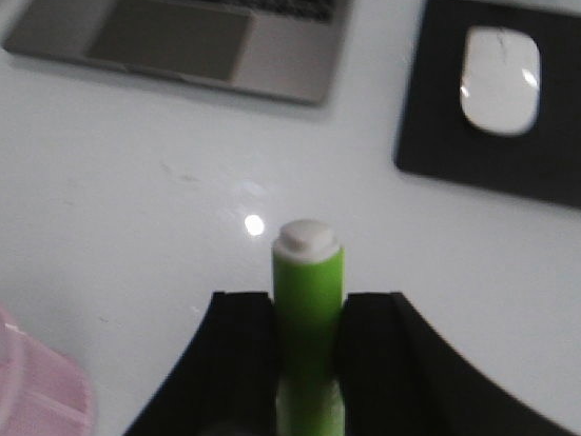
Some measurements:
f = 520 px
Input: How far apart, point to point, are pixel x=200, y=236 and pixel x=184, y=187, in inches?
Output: About 1.8 inches.
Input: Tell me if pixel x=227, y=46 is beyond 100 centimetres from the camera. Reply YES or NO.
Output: NO.
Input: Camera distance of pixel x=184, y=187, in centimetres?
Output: About 40.0 centimetres.
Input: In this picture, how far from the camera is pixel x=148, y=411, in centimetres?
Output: About 7.9 centimetres.
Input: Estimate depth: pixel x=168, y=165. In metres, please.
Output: About 0.411 metres.
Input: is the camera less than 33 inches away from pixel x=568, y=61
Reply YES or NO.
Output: YES.
